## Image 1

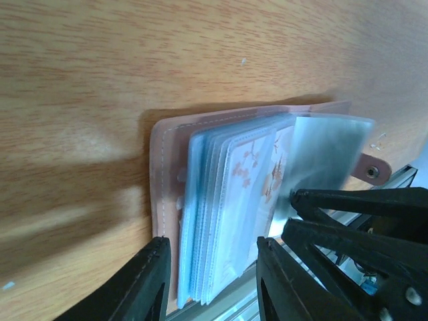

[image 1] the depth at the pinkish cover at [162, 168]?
about 99 millimetres
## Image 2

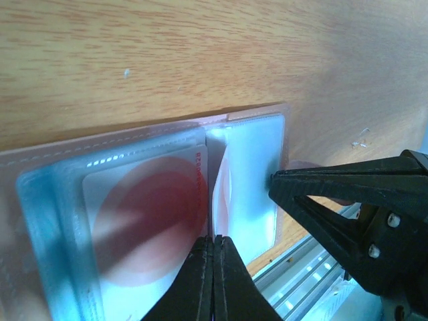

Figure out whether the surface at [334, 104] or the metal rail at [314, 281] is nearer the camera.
the surface at [334, 104]
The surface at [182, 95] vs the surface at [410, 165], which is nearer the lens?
the surface at [182, 95]
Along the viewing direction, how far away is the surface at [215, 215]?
about 126 millimetres
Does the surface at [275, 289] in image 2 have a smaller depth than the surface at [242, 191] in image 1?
no
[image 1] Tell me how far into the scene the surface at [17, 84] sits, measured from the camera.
about 65 millimetres
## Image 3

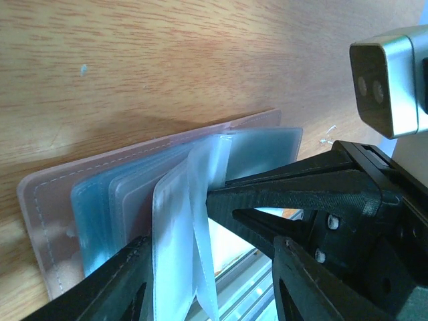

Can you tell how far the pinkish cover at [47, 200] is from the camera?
about 88 millimetres
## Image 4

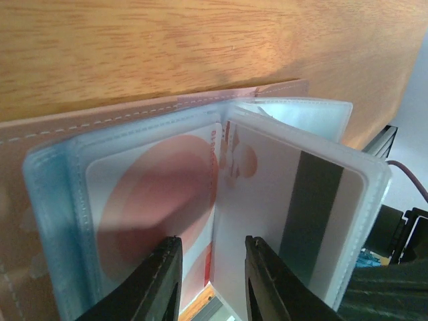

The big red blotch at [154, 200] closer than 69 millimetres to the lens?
no
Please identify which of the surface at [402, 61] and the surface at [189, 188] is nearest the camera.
the surface at [189, 188]
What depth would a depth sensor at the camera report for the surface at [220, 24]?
about 91 millimetres
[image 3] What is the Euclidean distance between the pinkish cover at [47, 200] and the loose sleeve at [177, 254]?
about 65 millimetres
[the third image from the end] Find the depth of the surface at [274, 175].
about 164 millimetres
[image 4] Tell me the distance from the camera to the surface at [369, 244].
about 324 millimetres
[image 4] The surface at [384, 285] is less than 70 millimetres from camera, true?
no
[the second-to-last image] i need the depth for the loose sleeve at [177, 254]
about 128 millimetres
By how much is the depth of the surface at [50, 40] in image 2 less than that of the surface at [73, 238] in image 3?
21 millimetres
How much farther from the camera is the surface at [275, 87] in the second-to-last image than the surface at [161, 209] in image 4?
86 millimetres
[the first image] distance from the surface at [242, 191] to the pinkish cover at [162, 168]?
about 40 millimetres
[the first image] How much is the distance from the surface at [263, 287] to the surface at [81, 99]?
about 81 millimetres
